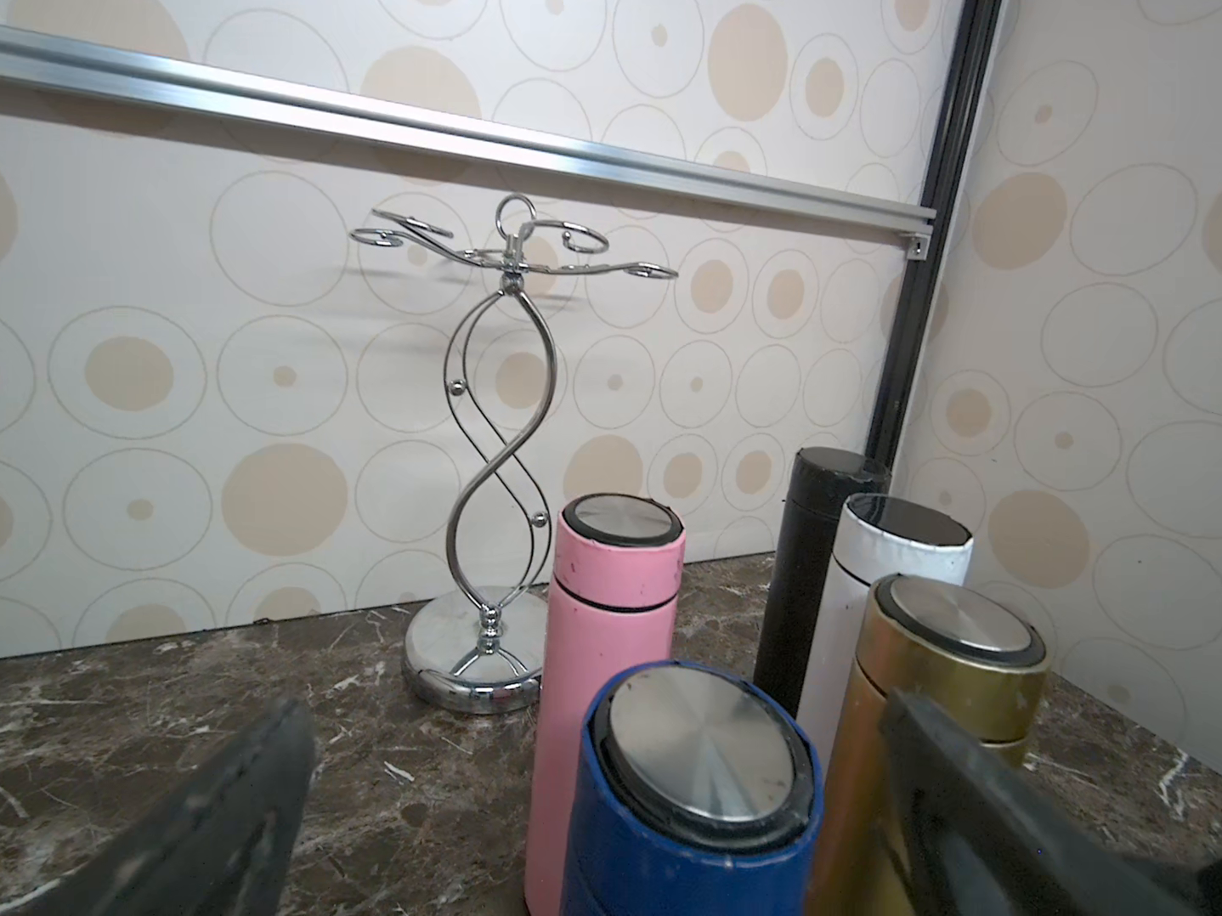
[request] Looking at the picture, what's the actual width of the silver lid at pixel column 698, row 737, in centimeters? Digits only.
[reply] 4.9
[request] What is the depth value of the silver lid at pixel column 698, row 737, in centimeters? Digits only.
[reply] 15.2
